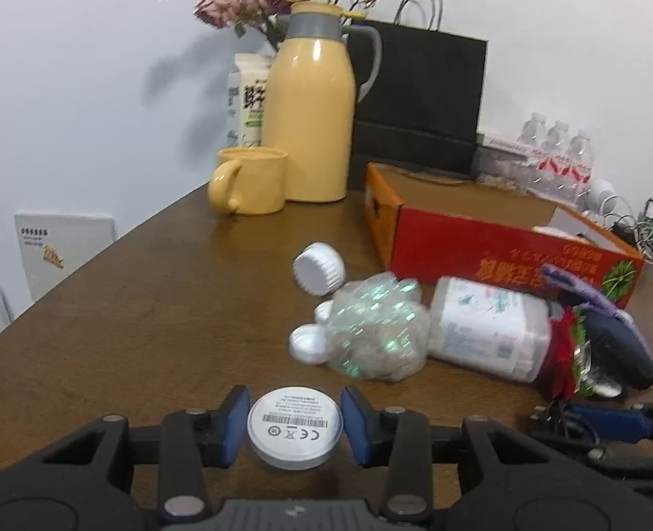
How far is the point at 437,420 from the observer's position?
0.641 feet

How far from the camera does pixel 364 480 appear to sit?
15.6cm

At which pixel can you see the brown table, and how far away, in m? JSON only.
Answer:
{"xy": [95, 328], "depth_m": 0.233}

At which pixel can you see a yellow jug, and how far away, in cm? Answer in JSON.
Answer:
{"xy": [310, 112], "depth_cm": 51.2}

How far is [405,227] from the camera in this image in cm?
32.8

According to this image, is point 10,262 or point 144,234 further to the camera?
point 10,262

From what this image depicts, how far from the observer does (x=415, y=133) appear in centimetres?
65.0

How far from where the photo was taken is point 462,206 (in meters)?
0.55

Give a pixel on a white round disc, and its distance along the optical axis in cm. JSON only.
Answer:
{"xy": [293, 419], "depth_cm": 13.0}

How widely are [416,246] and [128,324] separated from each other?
0.811 feet

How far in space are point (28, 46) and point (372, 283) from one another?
1.17m

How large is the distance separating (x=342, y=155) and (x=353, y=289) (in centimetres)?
39.0

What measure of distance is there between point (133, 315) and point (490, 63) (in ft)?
2.62

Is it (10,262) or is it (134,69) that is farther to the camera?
(10,262)

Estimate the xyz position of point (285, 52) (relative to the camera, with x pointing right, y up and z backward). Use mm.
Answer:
(-54, 314, -495)

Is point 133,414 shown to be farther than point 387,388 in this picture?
No

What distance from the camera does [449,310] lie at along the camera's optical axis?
23.1 cm

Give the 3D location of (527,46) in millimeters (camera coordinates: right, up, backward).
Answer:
(440, 482, -641)

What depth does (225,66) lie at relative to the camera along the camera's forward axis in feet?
2.38

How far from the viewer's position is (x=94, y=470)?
0.06 m
